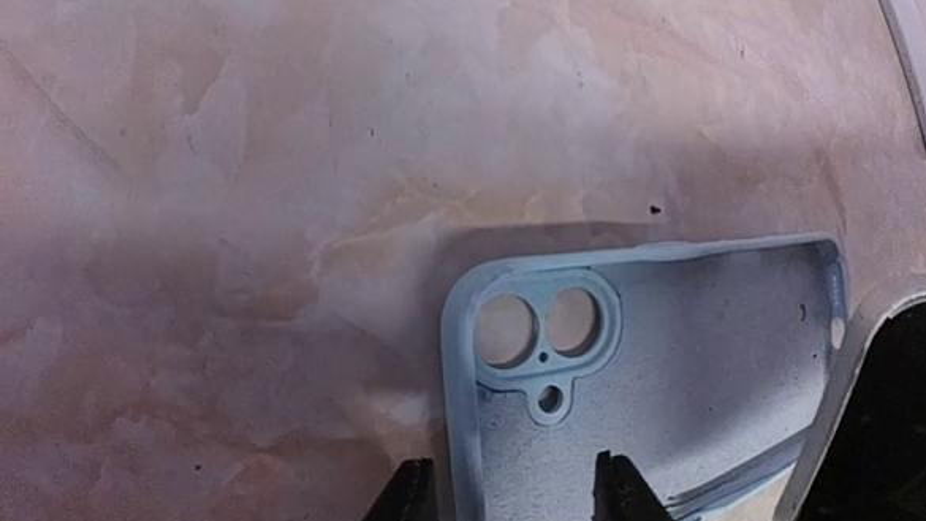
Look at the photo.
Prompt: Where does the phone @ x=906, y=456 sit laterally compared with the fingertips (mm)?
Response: 81 to the right

